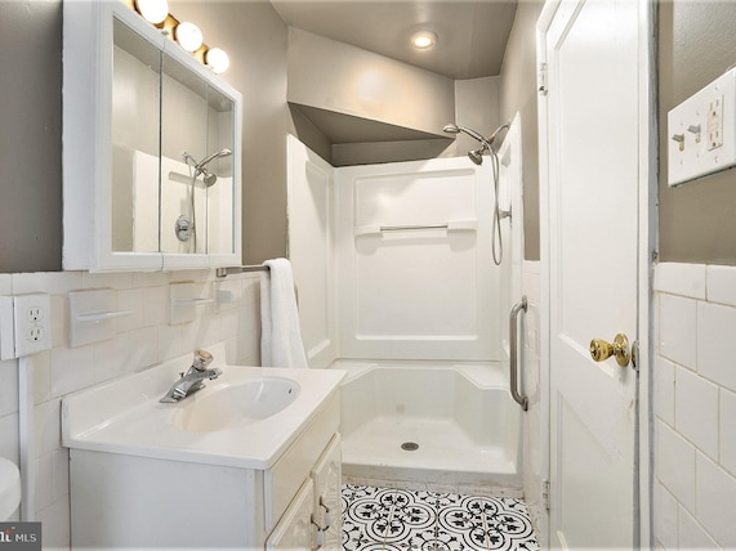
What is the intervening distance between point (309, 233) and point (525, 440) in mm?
1661

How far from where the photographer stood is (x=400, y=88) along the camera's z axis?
2473 mm

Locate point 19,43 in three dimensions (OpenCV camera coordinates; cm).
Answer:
(-72, -48, 78)

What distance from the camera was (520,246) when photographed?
192cm

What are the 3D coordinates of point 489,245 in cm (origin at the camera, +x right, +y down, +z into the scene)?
(84, -21, 265)

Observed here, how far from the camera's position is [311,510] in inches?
40.6

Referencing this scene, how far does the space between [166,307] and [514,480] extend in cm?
177

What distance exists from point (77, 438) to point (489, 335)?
2353 millimetres

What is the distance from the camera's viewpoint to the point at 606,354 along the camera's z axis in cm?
82

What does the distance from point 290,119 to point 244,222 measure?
33.4 inches

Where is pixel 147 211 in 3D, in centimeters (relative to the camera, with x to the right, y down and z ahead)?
(-59, -17, 102)

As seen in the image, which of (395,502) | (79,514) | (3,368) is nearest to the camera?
(3,368)

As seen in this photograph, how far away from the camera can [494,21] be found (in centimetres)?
202

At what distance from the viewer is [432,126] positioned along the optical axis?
8.63ft

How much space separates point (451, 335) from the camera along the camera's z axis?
2740mm

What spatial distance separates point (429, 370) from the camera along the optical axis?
105 inches

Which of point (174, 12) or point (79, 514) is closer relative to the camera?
point (79, 514)

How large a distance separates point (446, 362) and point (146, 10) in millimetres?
2455

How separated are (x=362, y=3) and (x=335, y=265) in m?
1.64

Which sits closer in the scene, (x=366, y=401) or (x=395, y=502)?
(x=395, y=502)

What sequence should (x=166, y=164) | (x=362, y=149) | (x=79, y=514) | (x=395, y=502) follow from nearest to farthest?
1. (x=79, y=514)
2. (x=166, y=164)
3. (x=395, y=502)
4. (x=362, y=149)

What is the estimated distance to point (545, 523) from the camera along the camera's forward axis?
1433 millimetres
